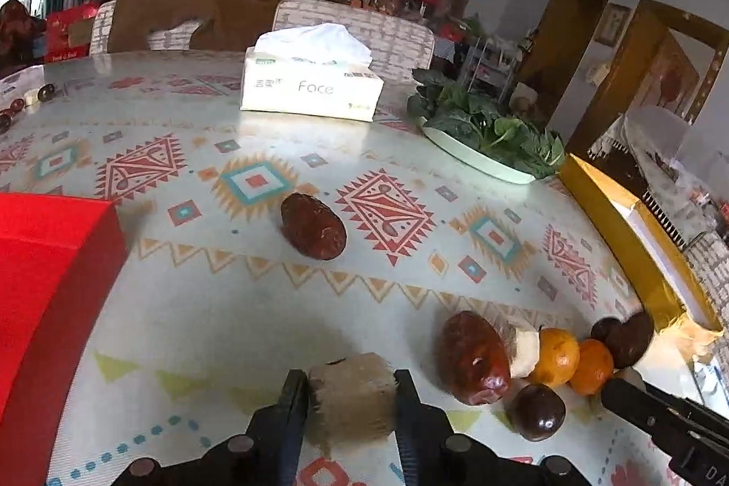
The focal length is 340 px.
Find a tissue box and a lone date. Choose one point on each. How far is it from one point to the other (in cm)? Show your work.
Tissue box: at (310, 84), depth ≈ 27.0 cm
Lone date: at (313, 233), depth ≈ 16.4 cm
Offset in the image plane ≈ 16.8 cm
Depth offset = 27.0 - 16.4 = 10.6 cm
Straight-line distance = √(offset in the image plane² + depth offset²) = √(16.8² + 10.6²) = 19.9 cm
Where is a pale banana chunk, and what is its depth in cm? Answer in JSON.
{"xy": [351, 405], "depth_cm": 10.6}
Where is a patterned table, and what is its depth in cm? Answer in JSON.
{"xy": [221, 307], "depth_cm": 14.4}
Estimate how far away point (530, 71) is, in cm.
266.8
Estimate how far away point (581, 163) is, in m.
0.408
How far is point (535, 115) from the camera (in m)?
2.666
